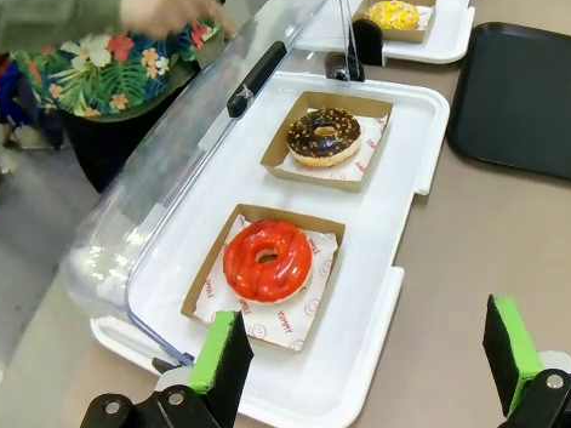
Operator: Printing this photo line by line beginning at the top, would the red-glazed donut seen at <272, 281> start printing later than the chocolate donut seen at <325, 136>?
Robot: Yes
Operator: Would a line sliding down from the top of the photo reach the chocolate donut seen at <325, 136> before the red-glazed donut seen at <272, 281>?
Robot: Yes
